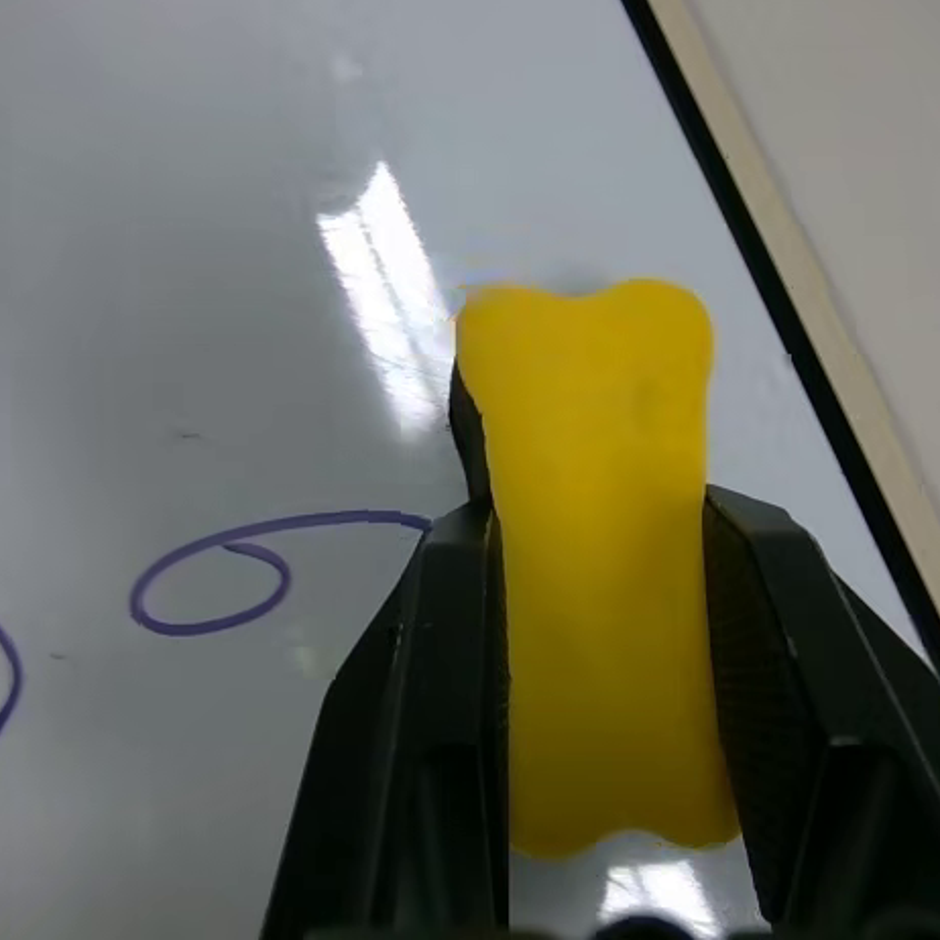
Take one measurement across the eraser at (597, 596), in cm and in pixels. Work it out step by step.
Physical size ~ 6.2 cm
Edge pixels: (581, 295), (611, 833)
Apparent size = sqrt((611 - 581)**2 + (833 - 295)**2) = 539 px
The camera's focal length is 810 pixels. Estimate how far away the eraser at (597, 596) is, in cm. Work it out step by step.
Depth = focal length * physical size / apparent size = 810 * 6.2 / 539 = 9.3 cm
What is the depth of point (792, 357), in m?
0.123
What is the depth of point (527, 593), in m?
0.089
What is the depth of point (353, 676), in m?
0.069
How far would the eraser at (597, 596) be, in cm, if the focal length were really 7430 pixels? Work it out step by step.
Depth = focal length * physical size / apparent size = 7430 * 6.2 / 539 = 85.5 cm
